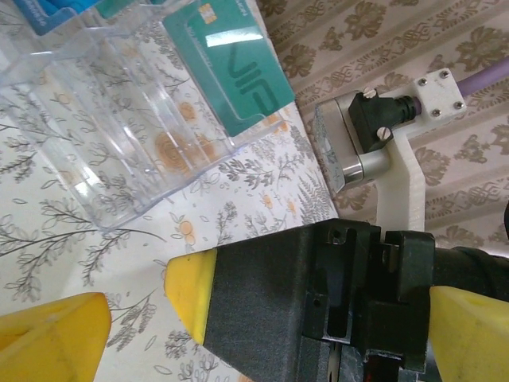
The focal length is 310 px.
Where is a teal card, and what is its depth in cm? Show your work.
Pixel: (226, 64)
Edges: (195, 80), (266, 38)
Size in pixels = sqrt((266 - 195)**2 + (80 - 38)**2) = 82 px
Physical size ~ 5.6 cm
Depth = focal length * physical size / size in pixels = 310 * 5.6 / 82 = 21.2 cm
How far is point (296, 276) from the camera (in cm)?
10.7
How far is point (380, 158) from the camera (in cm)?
12.9
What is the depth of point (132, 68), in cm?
25.5
